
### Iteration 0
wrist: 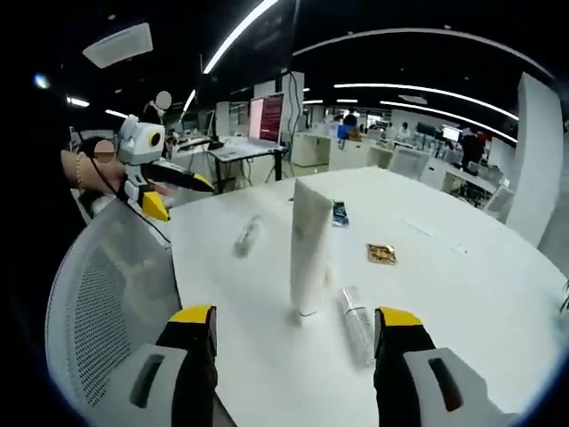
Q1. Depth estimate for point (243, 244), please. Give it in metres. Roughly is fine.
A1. ~0.36 m

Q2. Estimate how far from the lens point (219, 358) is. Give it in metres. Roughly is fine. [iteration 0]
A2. ~0.18 m


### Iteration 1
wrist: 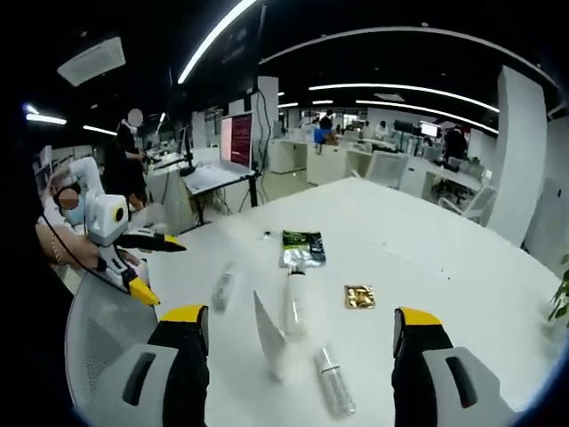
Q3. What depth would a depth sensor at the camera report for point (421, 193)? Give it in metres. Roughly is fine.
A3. ~1.98 m

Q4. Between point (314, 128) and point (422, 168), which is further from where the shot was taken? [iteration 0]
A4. point (314, 128)


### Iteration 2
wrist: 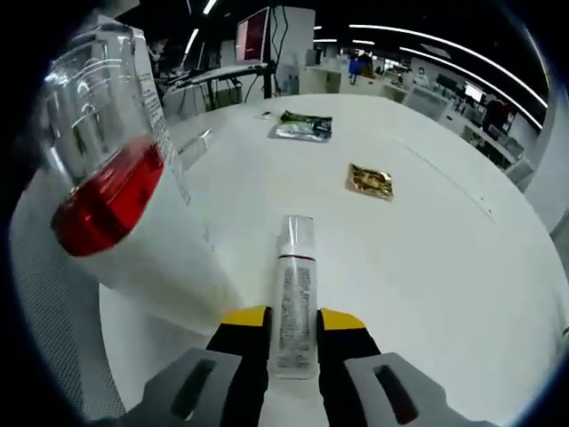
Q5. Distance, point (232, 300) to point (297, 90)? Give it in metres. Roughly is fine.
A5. ~4.19 m

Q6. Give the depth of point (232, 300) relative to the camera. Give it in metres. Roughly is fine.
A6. ~0.13 m


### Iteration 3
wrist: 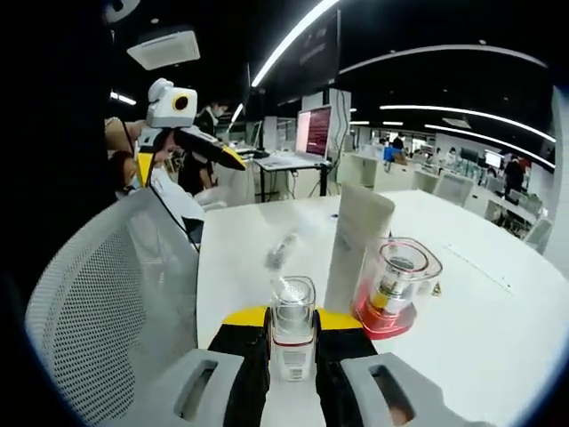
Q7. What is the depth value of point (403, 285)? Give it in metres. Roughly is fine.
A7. ~0.08 m


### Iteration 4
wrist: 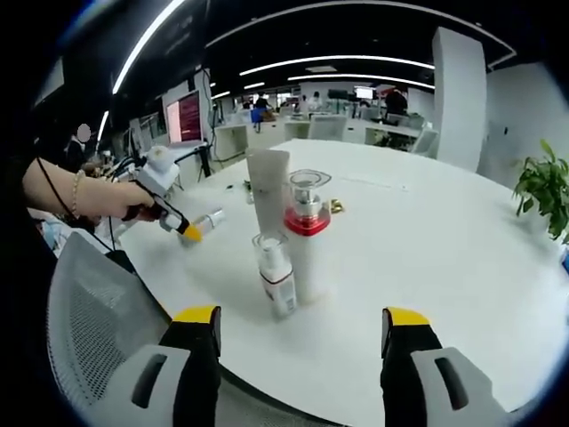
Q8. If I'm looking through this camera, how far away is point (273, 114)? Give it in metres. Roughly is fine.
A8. ~2.83 m

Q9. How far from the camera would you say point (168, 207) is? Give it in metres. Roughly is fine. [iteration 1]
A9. ~1.55 m

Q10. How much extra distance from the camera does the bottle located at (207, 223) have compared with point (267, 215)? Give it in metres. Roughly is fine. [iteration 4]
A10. ~0.17 m

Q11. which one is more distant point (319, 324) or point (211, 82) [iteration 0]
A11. point (211, 82)

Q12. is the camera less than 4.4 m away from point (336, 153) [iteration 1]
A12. yes

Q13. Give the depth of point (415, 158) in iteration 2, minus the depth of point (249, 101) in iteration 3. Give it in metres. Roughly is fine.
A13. -1.27 m

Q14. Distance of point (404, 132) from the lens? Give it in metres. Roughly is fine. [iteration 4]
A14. ~1.97 m

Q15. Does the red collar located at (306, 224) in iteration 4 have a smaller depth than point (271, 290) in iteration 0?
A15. yes

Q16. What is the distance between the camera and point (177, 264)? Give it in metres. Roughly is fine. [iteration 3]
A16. ~0.29 m

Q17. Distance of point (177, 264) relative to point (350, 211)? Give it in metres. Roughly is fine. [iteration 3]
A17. ~0.32 m

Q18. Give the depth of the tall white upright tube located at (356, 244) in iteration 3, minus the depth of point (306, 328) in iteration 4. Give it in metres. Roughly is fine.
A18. -0.08 m

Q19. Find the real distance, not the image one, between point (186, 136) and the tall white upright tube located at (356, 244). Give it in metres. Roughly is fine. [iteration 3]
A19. ~0.29 m

